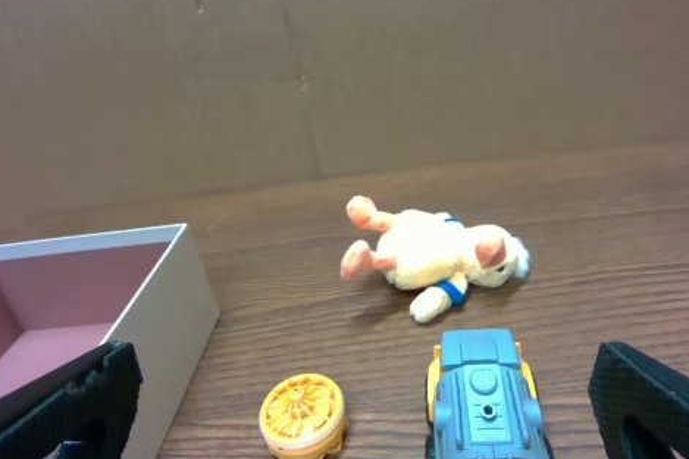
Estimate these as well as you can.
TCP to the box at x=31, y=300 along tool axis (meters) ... 0.268
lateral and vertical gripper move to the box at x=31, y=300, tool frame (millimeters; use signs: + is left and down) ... +291, +187
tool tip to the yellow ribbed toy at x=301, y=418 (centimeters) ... 21.2
